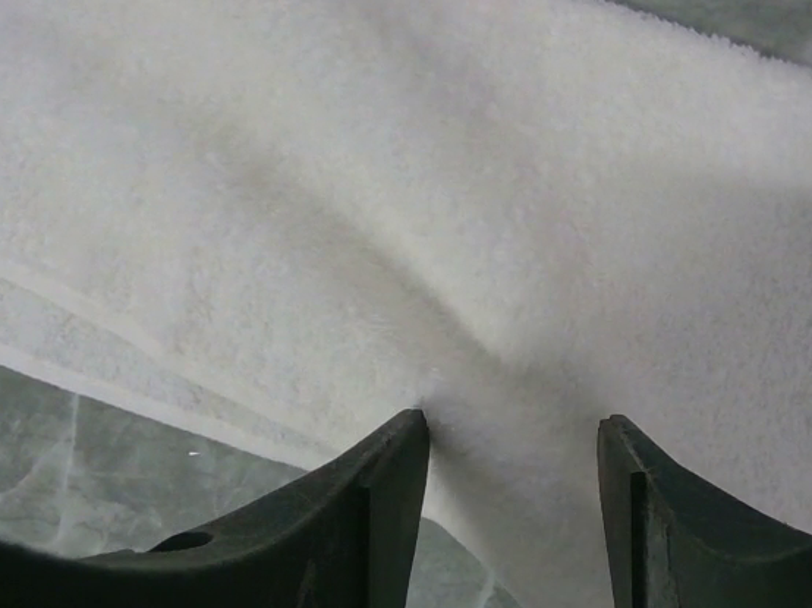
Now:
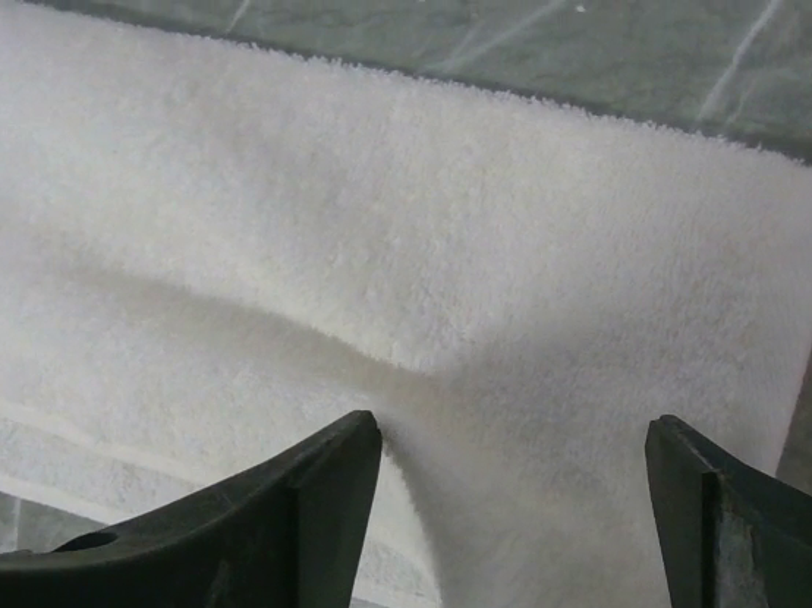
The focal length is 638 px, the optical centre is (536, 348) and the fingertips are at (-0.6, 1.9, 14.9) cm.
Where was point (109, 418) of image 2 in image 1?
[191, 328]
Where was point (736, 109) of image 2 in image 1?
out of view
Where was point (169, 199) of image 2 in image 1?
[290, 78]
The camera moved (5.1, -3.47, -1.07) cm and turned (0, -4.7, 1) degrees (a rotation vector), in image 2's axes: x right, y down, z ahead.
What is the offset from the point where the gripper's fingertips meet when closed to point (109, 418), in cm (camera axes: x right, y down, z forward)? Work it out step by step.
In image 1: (191, 328)
Lens distortion: small
Without the rotation = (191, 328) rotated by (0, 4.7, -1) degrees = (256, 334)
Parallax in x = 256 − 109 = 147 px
Pixels from centre = 256 − 536 = -280 px
Depth = (focal length × move right − pixels from centre × move ahead) / parallax = (638 × 5.1 − (-280) × (-1.07)) / 147 = (3253.8 − 299.6) / 147 = 2954.2 / 147 = 20.1 cm
Right of the camera = (x − centre x) × depth / focal length = (109 − 536) × 20.1 / 638 = -13.5 cm
Down from the camera = (y − centre y) × depth / focal length = (418 − 348) × 20.1 / 638 = 2.2 cm
Offset = (right, down, depth) − fingertips = (-13.5, 2.2, 20.1) − (-0.6, 1.9, 14.9) = (-12.9, 0.3, 5.2) cm
If I closed now, would that point be between the fingertips? no
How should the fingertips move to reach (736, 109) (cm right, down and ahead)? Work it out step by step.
In image 1: out of view, so can't triangulate
Estimated depth ≈ 16.7 cm
Right of the camera = (x − centre x) × depth / focal length = (736 − 536) × 16.7 / 638 = 5.2 cm
Down from the camera = (y − centre y) × depth / focal length = (109 − 348) × 16.7 / 638 = -6.3 cm
Offset = (right, down, depth) − fingertips = (5.2, -6.3, 16.7) − (-0.6, 1.9, 14.9) = (5.8, -8.2, 1.8) cm
If I closed now, would that point be between the fingertips? no
